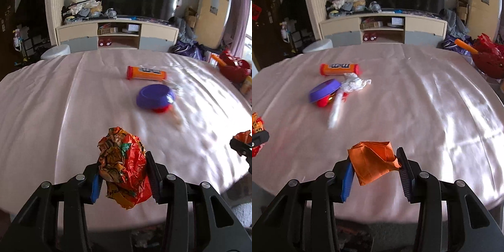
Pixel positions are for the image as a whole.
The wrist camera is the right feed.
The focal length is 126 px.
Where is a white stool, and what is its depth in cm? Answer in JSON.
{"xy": [318, 45], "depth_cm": 102.4}
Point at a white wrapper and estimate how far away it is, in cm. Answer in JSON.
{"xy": [335, 109], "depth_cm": 21.1}
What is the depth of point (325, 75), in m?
0.300
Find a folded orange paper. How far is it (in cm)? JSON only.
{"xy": [374, 159], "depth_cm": 9.1}
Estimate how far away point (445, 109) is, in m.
0.206
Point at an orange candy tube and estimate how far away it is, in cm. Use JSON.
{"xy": [338, 69], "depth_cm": 27.2}
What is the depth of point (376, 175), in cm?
9.1
